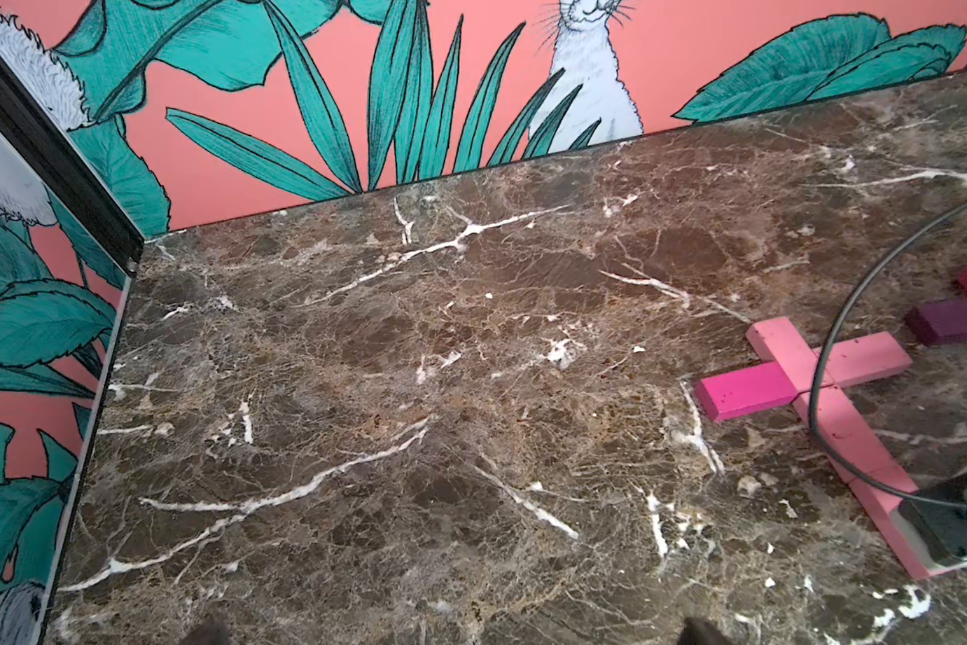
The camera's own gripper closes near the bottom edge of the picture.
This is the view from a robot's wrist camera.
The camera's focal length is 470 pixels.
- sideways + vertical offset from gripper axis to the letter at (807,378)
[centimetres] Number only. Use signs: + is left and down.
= (-26.1, 6.7)
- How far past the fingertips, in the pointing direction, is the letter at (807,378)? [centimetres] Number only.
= 24.4
